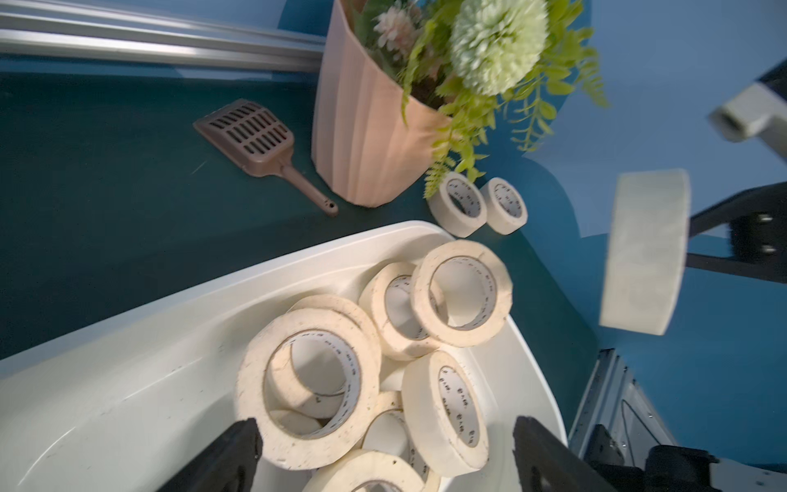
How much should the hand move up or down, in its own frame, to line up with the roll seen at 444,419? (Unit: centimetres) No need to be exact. For the arm to point straight at the roll seen at 444,419, its up/down shift in the gripper's own frame is 15 centimetres down.
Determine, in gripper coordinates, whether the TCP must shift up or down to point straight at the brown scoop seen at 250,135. For pointing at the brown scoop seen at 250,135, the required vertical shift in the tool frame is up.
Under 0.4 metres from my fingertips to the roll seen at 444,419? Yep.
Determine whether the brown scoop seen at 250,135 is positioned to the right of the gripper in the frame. Nope.
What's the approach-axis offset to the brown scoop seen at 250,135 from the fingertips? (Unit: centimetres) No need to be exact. 30 centimetres.
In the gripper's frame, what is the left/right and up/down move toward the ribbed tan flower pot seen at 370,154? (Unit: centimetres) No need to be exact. Move 2 centimetres to the left and 4 centimetres up.
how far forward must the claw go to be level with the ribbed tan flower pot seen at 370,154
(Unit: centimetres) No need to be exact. 28 centimetres.
